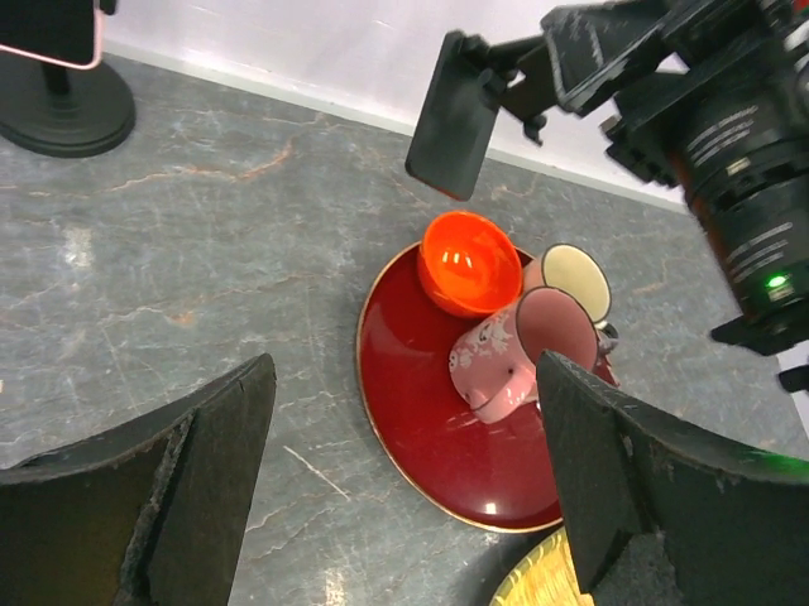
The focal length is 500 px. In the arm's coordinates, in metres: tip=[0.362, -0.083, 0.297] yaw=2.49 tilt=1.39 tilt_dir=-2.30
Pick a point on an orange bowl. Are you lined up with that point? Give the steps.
Orange bowl: pixel (470, 272)
Going straight down, the gripper lands at: (257, 490)
Gap right in the image ≈ 0.177 m
Gap up in the image ≈ 0.219 m
Image right, in the arm's axes = (cos(yaw), sin(yaw)) = (cos(2.49), sin(2.49)) = (-0.795, 0.606)
Image up, in the arm's axes = (-sin(yaw), cos(yaw)) = (-0.606, -0.795)
Move = gap right × image right + gap up × image up = 0.177 × (-0.795, 0.606) + 0.219 × (-0.606, -0.795) = (-0.273, -0.067) m
Goal = tip + move = (0.362, -0.083) + (-0.273, -0.067) = (0.089, -0.150) m
Distance to move = √((-0.273)² + (-0.067)²) = 0.281 m
Lined up (within 0.02 m)? 0.281 ≥ 0.02, so no
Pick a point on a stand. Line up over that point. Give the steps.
Stand: pixel (60, 112)
Going straight down, the gripper lands at: (257, 490)
Gap right in the image ≈ -0.208 m
Gap up in the image ≈ 0.281 m
Image right, in the arm's axes = (cos(yaw), sin(yaw)) = (cos(2.49), sin(2.49)) = (-0.795, 0.606)
Image up, in the arm's axes = (-sin(yaw), cos(yaw)) = (-0.606, -0.795)
Move = gap right × image right + gap up × image up = -0.208 × (-0.795, 0.606) + 0.281 × (-0.606, -0.795) = (-0.005, -0.349) m
Goal = tip + move = (0.362, -0.083) + (-0.005, -0.349) = (0.357, -0.432) m
Distance to move = √((-0.005)² + (-0.349)²) = 0.349 m
Lined up already (within 0.02 m)? 0.349 ≥ 0.02, so no
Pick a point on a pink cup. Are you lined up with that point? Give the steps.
Pink cup: pixel (493, 360)
Going straight down, the gripper lands at: (257, 490)
Gap right in the image ≈ 0.167 m
Gap up in the image ≈ 0.104 m
Image right, in the arm's axes = (cos(yaw), sin(yaw)) = (cos(2.49), sin(2.49)) = (-0.795, 0.606)
Image up, in the arm's axes = (-sin(yaw), cos(yaw)) = (-0.606, -0.795)
Move = gap right × image right + gap up × image up = 0.167 × (-0.795, 0.606) + 0.104 × (-0.606, -0.795) = (-0.196, 0.019) m
Goal = tip + move = (0.362, -0.083) + (-0.196, 0.019) = (0.166, -0.064) m
Distance to move = √((-0.196)² + 0.019²) = 0.197 m
Lined up (within 0.02 m)? 0.197 ≥ 0.02, so no
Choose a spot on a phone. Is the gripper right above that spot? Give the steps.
Phone: pixel (57, 32)
Going straight down, the gripper lands at: (257, 490)
Gap right in the image ≈ -0.184 m
Gap up in the image ≈ 0.247 m
Image right, in the arm's axes = (cos(yaw), sin(yaw)) = (cos(2.49), sin(2.49)) = (-0.795, 0.606)
Image up, in the arm's axes = (-sin(yaw), cos(yaw)) = (-0.606, -0.795)
Move = gap right × image right + gap up × image up = -0.184 × (-0.795, 0.606) + 0.247 × (-0.606, -0.795) = (-0.003, -0.308) m
Goal = tip + move = (0.362, -0.083) + (-0.003, -0.308) = (0.359, -0.391) m
Distance to move = √((-0.003)² + (-0.308)²) = 0.308 m
Lined up (within 0.02 m)? 0.308 ≥ 0.02, so no
